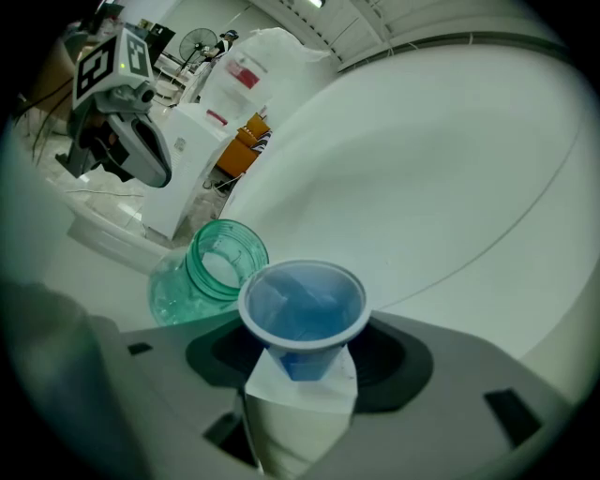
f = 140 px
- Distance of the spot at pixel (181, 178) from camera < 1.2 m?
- Yes.
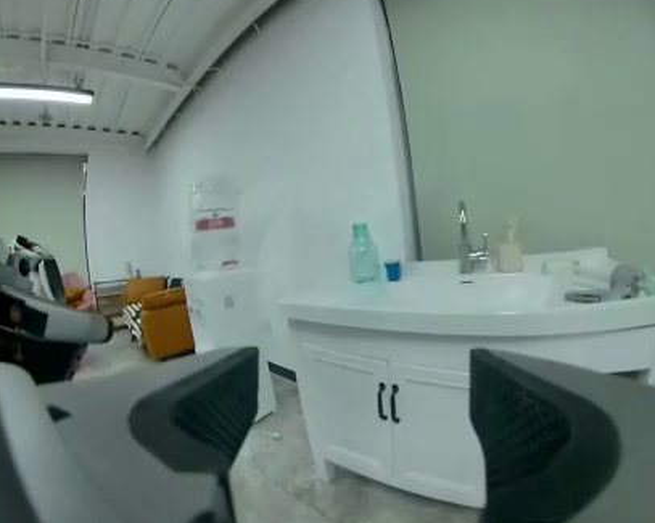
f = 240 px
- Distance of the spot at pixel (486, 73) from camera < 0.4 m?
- No.
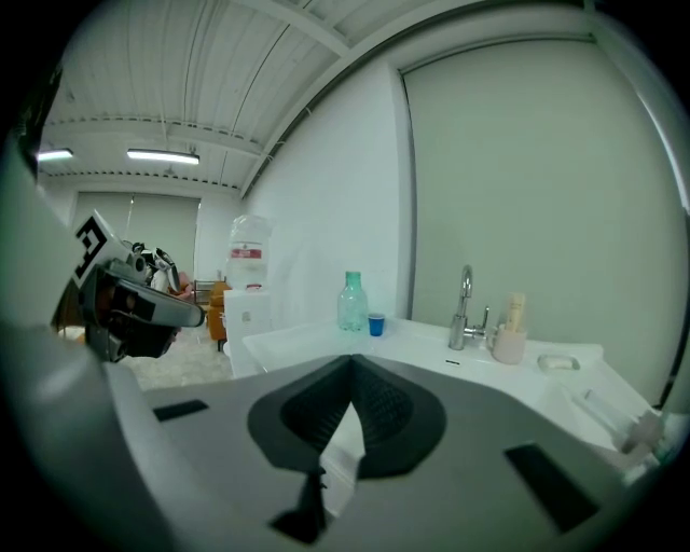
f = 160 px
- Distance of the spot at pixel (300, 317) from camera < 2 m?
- Yes.
